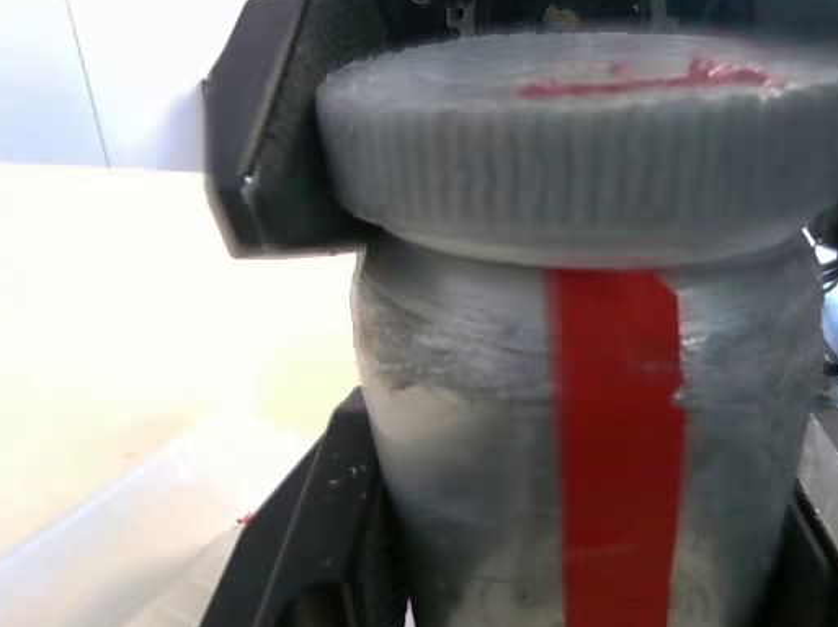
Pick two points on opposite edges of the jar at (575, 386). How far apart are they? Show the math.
Real span ≈ 4.2 cm
Endpoints: (361, 386), (814, 386)
Span in pixels = 814 - 361 = 453 px
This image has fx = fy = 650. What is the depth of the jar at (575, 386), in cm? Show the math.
Distance from the camera = focal length · real span / span in pixels = 650 · 4.2 / 453 = 6.0 cm
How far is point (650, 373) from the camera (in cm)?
5.3
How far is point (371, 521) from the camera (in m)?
0.063
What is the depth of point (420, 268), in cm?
5.6
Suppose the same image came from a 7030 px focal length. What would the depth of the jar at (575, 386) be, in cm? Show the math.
Distance from the camera = focal length · real span / span in pixels = 7030 · 4.2 / 453 = 65.2 cm
